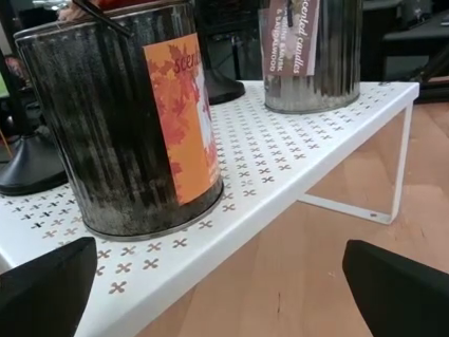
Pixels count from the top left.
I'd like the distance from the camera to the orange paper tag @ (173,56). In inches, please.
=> roughly 4.9 in
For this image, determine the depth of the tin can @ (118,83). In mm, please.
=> roughly 121 mm
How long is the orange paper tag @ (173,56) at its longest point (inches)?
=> roughly 2.5 in
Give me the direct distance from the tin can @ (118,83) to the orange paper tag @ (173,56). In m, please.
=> roughly 0.023 m
